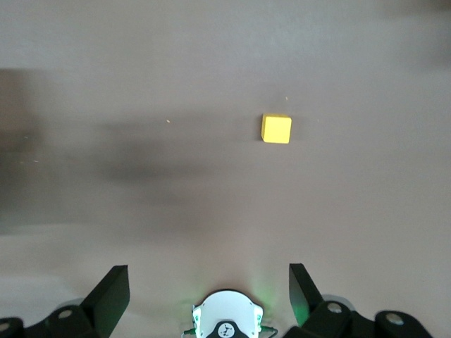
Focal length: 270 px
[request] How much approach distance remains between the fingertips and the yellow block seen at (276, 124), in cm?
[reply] 36.9 centimeters.
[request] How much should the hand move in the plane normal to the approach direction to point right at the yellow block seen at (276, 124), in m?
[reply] Right by 0.108 meters, up by 0.104 meters.
